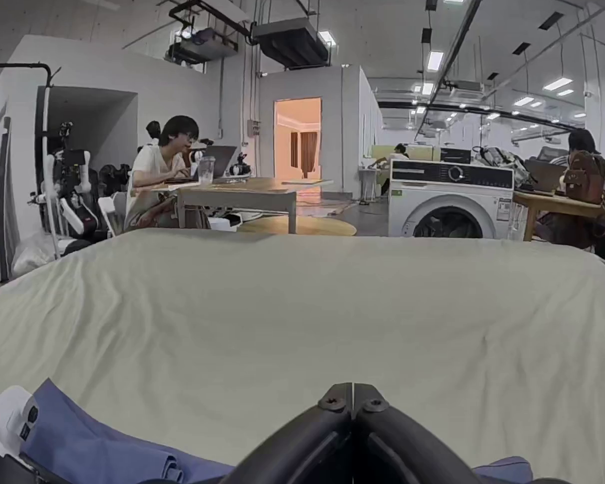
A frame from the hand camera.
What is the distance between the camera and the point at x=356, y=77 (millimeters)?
It's 5511 millimeters away.
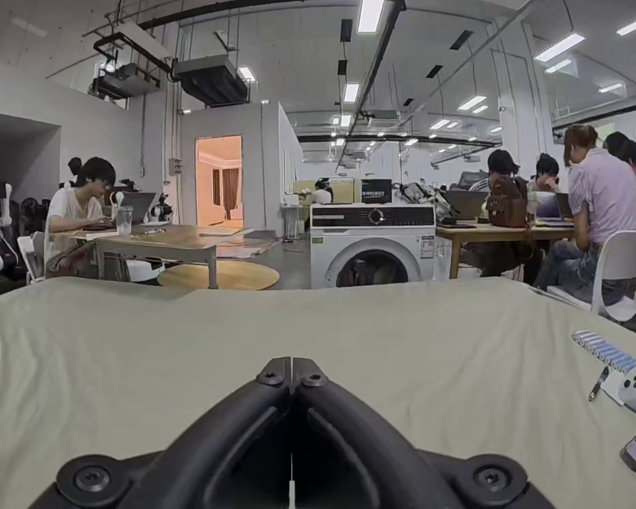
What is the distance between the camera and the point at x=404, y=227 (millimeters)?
It's 1277 millimeters away.
